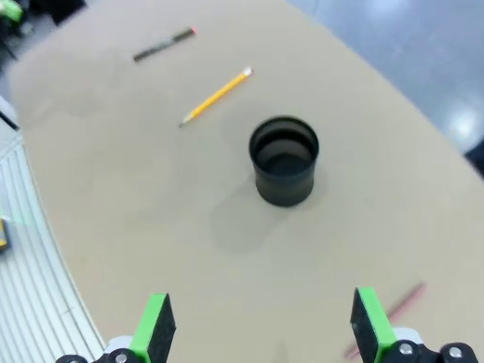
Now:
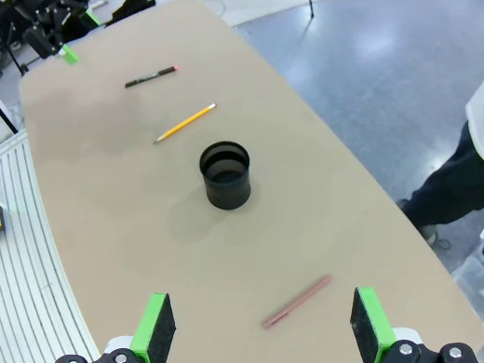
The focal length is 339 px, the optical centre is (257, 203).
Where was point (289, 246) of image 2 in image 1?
[370, 247]
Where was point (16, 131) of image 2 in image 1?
[17, 130]
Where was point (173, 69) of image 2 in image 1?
[191, 32]
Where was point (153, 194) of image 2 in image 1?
[185, 193]
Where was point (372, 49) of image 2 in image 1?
[395, 6]
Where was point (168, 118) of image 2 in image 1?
[193, 93]
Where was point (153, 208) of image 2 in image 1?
[188, 212]
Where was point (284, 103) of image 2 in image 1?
[337, 63]
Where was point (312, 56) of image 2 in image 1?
[333, 16]
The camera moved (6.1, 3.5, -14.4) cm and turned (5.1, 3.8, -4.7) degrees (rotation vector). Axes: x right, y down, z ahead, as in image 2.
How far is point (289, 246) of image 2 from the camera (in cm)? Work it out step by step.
In image 1: (370, 247)
Lens distortion: too large to triangulate
Estimated depth ≈ 58.1 cm
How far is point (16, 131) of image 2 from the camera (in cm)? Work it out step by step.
In image 1: (17, 130)
Lens distortion: too large to triangulate
Estimated depth ≈ 117.1 cm
